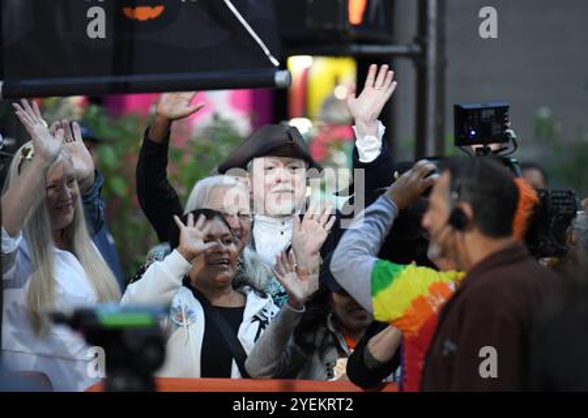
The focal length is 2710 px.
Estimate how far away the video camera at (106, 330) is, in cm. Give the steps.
Opposite edges: (48, 315), (164, 315)
Physical span: about 28.7 cm
Span in pixels = 164 - 48 = 116 px
Distance = focal length * physical span / span in pixels = 2710 * 28.7 / 116 = 670.5 cm
